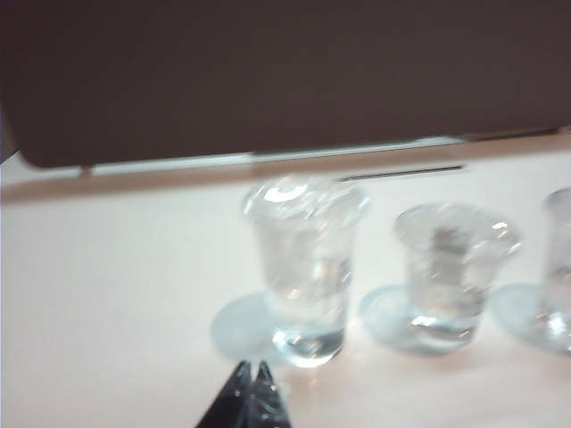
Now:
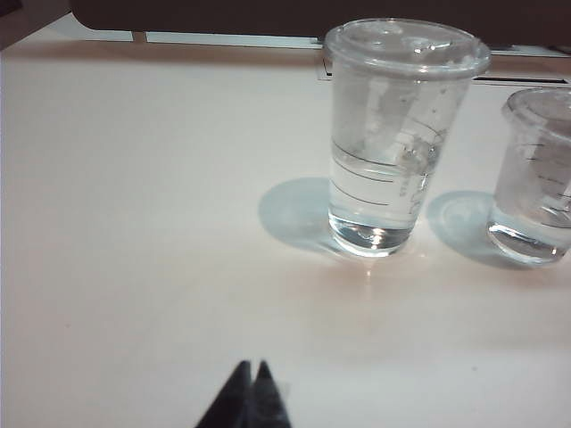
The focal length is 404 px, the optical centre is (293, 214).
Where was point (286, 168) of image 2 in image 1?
[233, 288]
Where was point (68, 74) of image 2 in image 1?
[19, 220]
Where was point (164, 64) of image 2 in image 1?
[112, 196]
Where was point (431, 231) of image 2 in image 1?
[363, 329]
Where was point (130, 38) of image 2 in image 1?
[75, 175]
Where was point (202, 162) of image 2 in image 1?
[155, 294]
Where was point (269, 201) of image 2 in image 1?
[220, 324]
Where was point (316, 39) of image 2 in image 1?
[250, 154]
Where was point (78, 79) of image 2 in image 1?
[29, 224]
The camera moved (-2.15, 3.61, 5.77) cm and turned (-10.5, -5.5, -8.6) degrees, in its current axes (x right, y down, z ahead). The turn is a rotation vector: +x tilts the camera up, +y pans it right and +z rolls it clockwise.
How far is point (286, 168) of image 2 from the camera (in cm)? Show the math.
Match in image 1: (233, 288)
Lens distortion: small
With the camera's turn undone = (233, 288) rotated by (10.5, 5.5, 8.6) degrees = (268, 206)
Disparity in y = 206 − 168 = 38 px
Pixels from centre = 206 − 214 = -8 px
Depth = (focal length × move down − pixels from centre × move ahead) / disparity = (404 × 3.61 − (-8) × 5.77) / 38 = (1458.44 − (-46.16)) / 38 = 1504.6 / 38 = 39.6 cm
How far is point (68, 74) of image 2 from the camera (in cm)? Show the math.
Match in image 1: (19, 220)
Lens distortion: small
With the camera's turn undone = (19, 220) rotated by (10.5, 5.5, 8.6) degrees = (74, 110)
Disparity in y = 110 − 74 = 36 px
Pixels from centre = 110 − 214 = -104 px
Depth = (focal length × move down − pixels from centre × move ahead) / disparity = (404 × 3.61 − (-104) × 5.77) / 36 = (1458.44 − (-600.08)) / 36 = 2058.52 / 36 = 57.2 cm
